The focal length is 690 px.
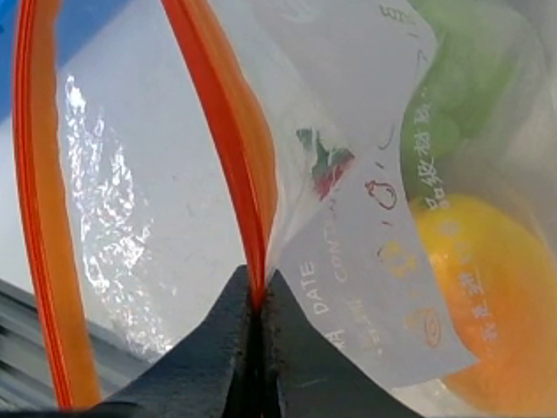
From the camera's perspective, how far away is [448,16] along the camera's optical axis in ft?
0.998

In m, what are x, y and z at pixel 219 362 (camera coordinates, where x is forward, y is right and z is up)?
(0.105, -0.010, -0.024)

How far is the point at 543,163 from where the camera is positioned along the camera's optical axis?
0.306m

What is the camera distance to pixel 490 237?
11.48 inches

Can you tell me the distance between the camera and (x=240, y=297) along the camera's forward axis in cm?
13.4

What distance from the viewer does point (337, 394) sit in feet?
0.300

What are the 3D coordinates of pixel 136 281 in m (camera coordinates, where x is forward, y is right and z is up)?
(0.437, -0.094, -0.045)

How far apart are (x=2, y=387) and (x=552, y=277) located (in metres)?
0.411

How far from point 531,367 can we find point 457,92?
0.123 metres

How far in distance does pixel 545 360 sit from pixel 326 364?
8.83 inches

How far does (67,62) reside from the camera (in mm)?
421

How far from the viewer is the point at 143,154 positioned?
0.422 m

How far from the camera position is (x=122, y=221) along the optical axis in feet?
1.428

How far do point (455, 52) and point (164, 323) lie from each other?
243 millimetres

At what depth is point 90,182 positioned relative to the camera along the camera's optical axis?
17.13 inches

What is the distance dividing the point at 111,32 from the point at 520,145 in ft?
0.798

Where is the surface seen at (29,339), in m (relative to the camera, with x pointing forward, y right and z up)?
(0.489, -0.185, -0.094)
